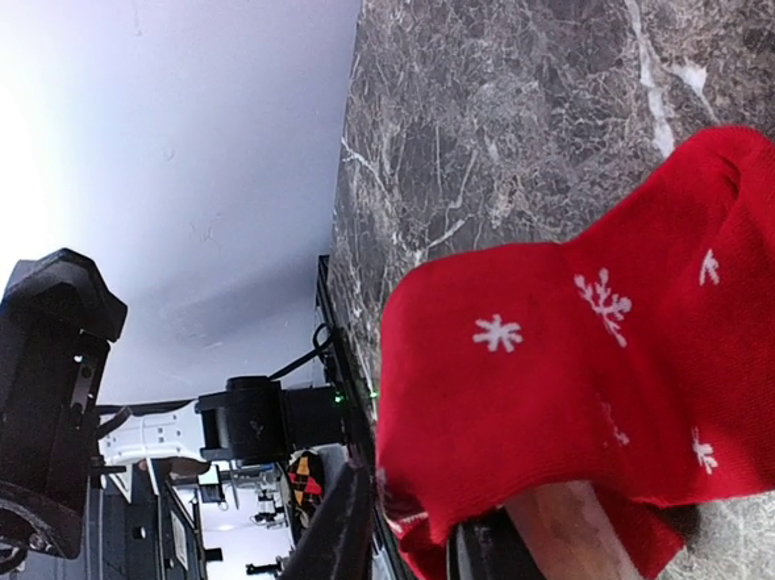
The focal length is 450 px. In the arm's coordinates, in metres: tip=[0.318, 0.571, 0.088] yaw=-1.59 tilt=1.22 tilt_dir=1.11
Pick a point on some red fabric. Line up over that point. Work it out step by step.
Red fabric: at (712, 367)
Going straight down, the gripper lands at: (413, 477)
Error right in the image ≈ 0.019 m
Error up in the image ≈ 0.018 m
Image right, in the arm's axes = (cos(yaw), sin(yaw)) = (cos(-1.59), sin(-1.59)) = (-0.019, -1.000)
Image up, in the arm's axes = (-sin(yaw), cos(yaw)) = (1.000, -0.019)
Move = error right × image right + error up × image up = 0.019 × (-0.019, -1.000) + 0.018 × (1.000, -0.019) = (0.018, -0.019) m
New position = tip + move = (0.318, 0.571) + (0.018, -0.019) = (0.336, 0.552) m
Length of the move = √(0.018² + (-0.019)²) = 0.026 m
Lined up already (within 0.02 m)? 0.026 ≥ 0.02, so no
